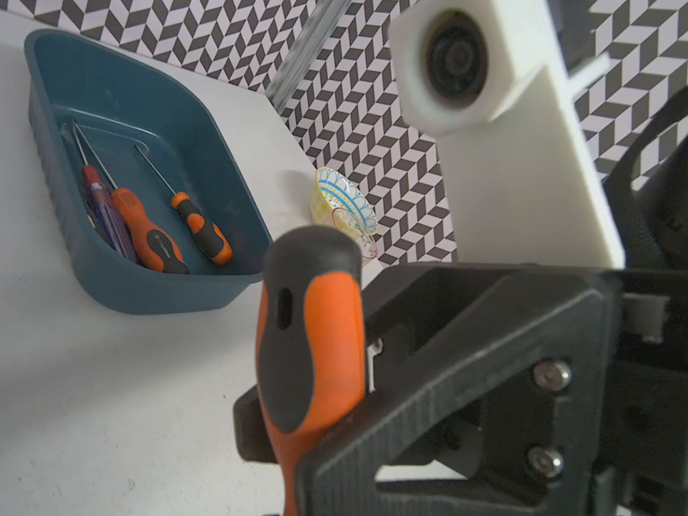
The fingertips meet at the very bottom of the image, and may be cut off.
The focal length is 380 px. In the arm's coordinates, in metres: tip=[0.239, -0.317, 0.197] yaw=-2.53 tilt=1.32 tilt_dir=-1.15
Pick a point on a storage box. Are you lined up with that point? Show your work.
Storage box: pixel (170, 297)
Spot straight below the gripper: (290, 515)
Gap right in the image ≈ -0.010 m
Gap up in the image ≈ 0.178 m
Image right, in the arm's axes = (cos(yaw), sin(yaw)) = (cos(-2.53), sin(-2.53)) = (-0.819, -0.574)
Image up, in the arm's axes = (-sin(yaw), cos(yaw)) = (0.574, -0.819)
Move = gap right × image right + gap up × image up = -0.010 × (-0.819, -0.574) + 0.178 × (0.574, -0.819) = (0.110, -0.140) m
Goal = tip + move = (0.239, -0.317) + (0.110, -0.140) = (0.349, -0.457) m
Length of the move = √(0.110² + (-0.140)²) = 0.178 m
Lined up (within 0.02 m)? 0.178 ≥ 0.02, so no
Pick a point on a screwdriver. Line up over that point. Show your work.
Screwdriver: pixel (311, 355)
Spot straight below the gripper: (290, 515)
Gap right in the image ≈ -0.016 m (as if seen from straight overhead; perspective puts the point's pixel right of the landing spot)
Gap up in the image ≈ 0.022 m
Image right, in the arm's axes = (cos(yaw), sin(yaw)) = (cos(-2.53), sin(-2.53)) = (-0.819, -0.574)
Image up, in the arm's axes = (-sin(yaw), cos(yaw)) = (0.574, -0.819)
Move = gap right × image right + gap up × image up = -0.016 × (-0.819, -0.574) + 0.022 × (0.574, -0.819) = (0.026, -0.009) m
Goal = tip + move = (0.239, -0.317) + (0.026, -0.009) = (0.265, -0.326) m
Length of the move = √(0.026² + (-0.009)²) = 0.028 m
Already lined up (within 0.02 m)? 0.028 ≥ 0.02, so no
